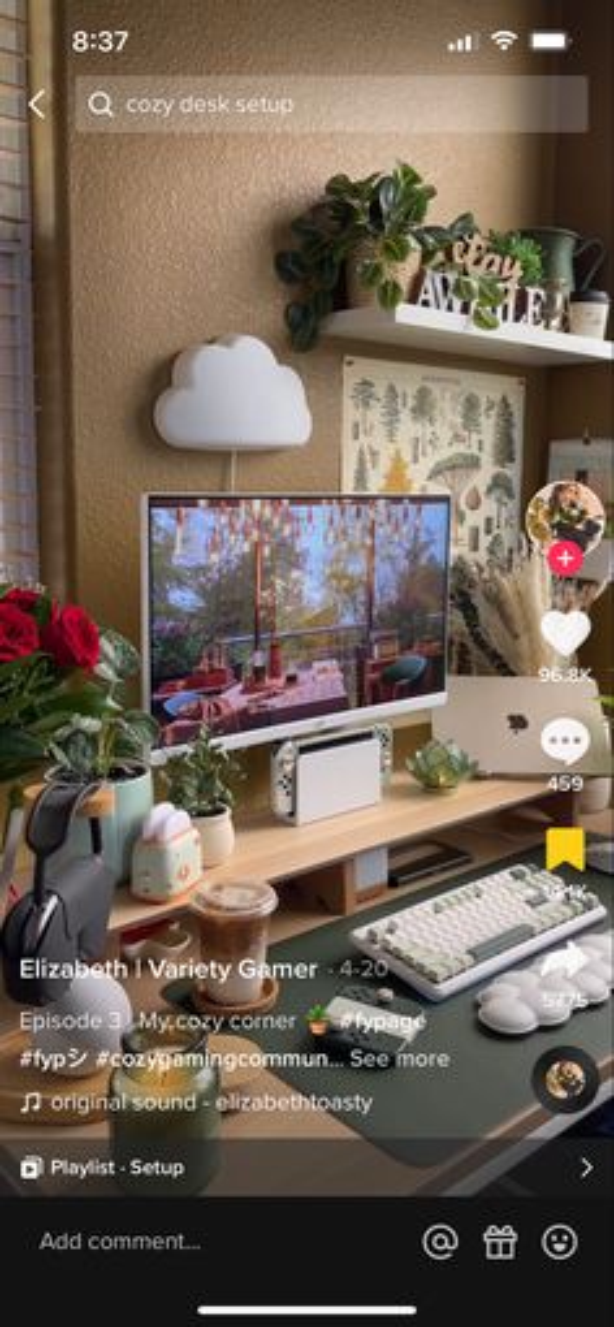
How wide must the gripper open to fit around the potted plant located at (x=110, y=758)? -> 0.5 feet
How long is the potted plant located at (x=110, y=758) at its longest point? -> My estimate is 1.2 feet.
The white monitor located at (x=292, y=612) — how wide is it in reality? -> The white monitor located at (x=292, y=612): about 1.7 feet.
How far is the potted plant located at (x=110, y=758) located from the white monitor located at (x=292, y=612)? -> I get 1.5 feet.
